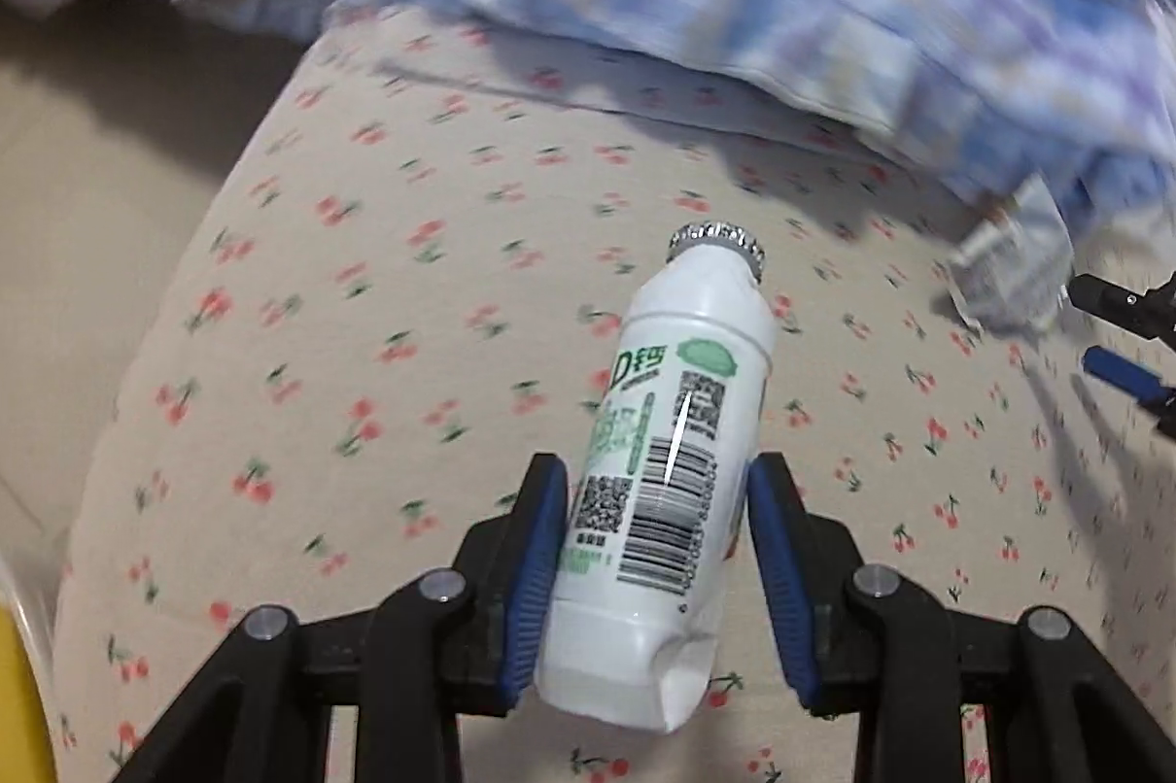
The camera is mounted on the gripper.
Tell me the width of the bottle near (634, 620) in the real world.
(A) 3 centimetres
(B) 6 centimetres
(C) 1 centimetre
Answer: (A)
